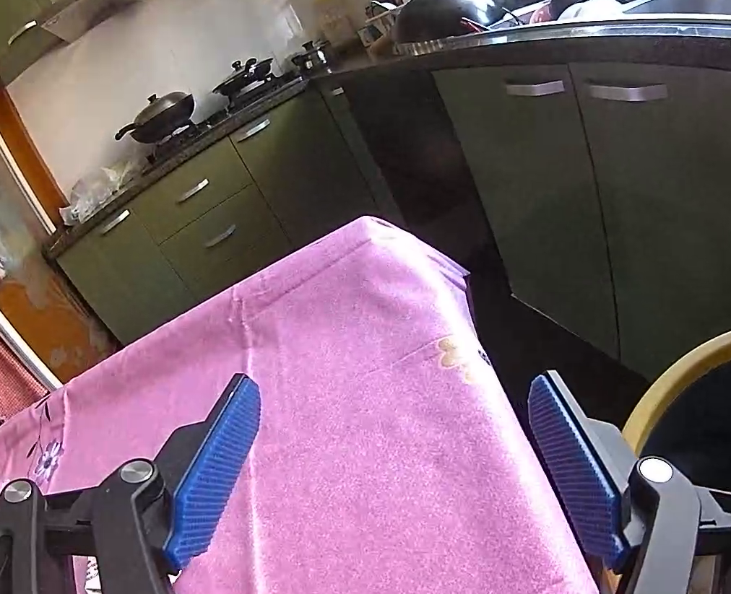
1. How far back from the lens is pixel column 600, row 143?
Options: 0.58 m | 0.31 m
0.58 m
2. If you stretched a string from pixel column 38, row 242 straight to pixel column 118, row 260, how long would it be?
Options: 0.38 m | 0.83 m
0.38 m
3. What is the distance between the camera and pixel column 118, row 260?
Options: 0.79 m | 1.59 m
1.59 m
